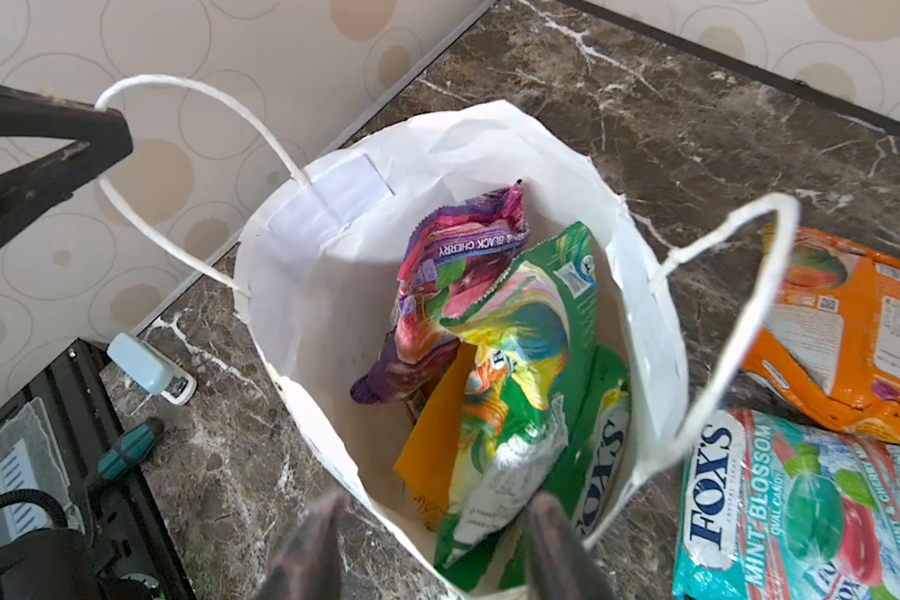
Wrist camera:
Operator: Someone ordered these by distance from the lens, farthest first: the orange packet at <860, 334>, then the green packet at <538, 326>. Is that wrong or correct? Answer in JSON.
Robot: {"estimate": "correct"}
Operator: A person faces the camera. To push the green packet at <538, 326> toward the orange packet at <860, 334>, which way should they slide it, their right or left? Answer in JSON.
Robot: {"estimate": "left"}
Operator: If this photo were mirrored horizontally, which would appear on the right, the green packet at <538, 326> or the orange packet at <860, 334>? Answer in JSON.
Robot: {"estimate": "the green packet"}
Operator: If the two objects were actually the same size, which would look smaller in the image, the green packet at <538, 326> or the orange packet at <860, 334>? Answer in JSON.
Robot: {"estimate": "the orange packet"}
